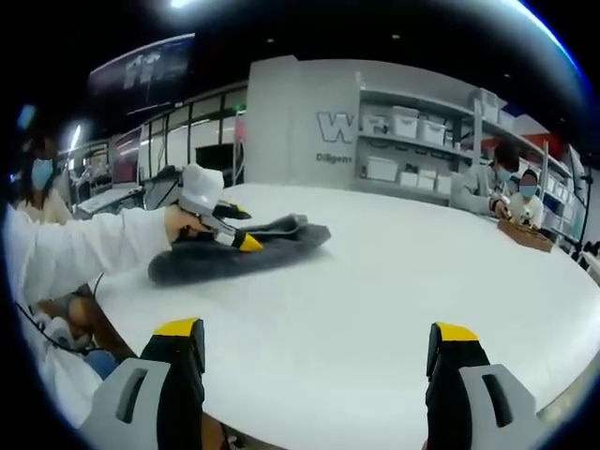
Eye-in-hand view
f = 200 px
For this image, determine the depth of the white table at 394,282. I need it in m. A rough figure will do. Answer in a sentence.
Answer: The white table at 394,282 lies at roughly 0.3 m from the camera.
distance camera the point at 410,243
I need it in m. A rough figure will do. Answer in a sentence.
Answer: By my estimate, the point at 410,243 is 0.5 m from the camera.
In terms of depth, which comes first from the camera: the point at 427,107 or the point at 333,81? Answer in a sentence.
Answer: From the camera's viewpoint, the closer of the point at 427,107 and the point at 333,81 is the point at 427,107.
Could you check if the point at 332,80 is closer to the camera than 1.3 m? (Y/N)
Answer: N
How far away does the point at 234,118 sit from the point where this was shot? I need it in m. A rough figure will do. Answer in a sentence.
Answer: The distance between the lens and the point at 234,118 is 3.1 m.
